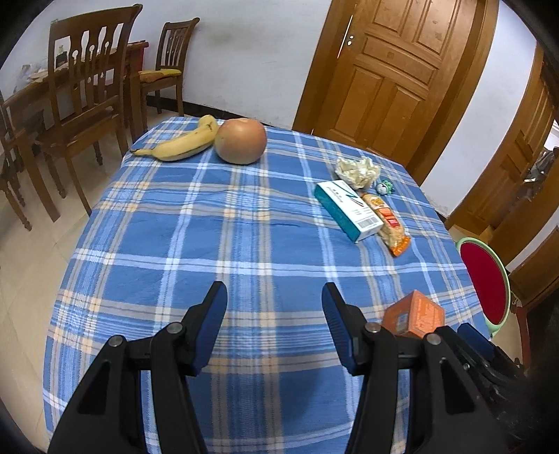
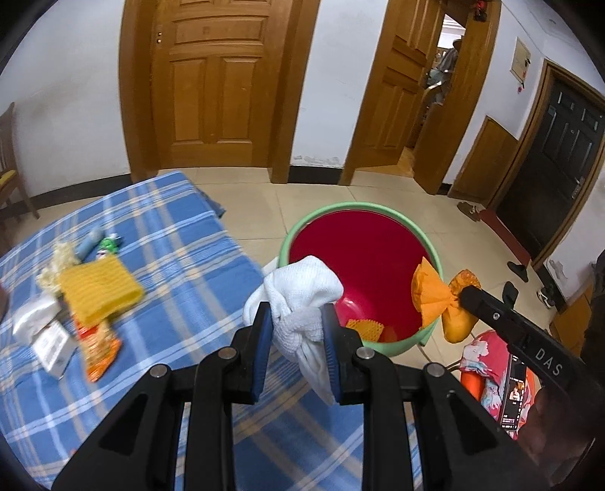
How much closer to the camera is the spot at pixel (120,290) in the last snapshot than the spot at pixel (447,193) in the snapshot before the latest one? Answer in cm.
97 cm
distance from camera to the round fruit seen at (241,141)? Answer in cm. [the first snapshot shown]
25 cm
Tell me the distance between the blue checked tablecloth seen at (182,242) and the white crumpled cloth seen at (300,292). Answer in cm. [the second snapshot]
20 cm
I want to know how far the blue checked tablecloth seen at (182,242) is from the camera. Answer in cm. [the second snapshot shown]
25 cm
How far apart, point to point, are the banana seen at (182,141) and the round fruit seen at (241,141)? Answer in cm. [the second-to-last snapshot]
8 cm
